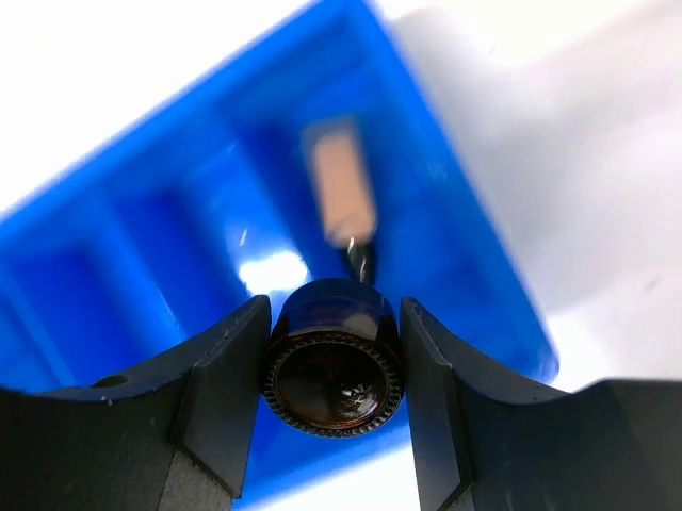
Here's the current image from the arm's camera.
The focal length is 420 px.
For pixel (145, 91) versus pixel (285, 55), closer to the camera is pixel (285, 55).
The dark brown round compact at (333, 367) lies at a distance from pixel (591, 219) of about 21cm.
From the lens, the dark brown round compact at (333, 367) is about 12cm away.
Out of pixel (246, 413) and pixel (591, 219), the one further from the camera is pixel (591, 219).
